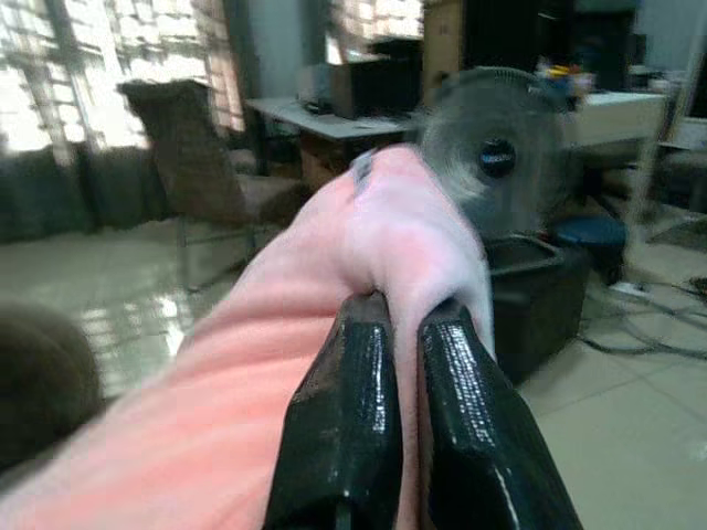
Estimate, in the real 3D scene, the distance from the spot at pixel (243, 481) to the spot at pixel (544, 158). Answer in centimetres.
About 116cm
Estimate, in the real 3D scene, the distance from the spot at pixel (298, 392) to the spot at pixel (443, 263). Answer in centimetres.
About 4cm
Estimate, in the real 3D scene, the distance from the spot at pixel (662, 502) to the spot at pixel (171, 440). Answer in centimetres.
About 113cm
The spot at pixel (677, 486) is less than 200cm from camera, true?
Yes
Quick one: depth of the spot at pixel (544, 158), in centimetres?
About 110cm
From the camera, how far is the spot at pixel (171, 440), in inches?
About 4in
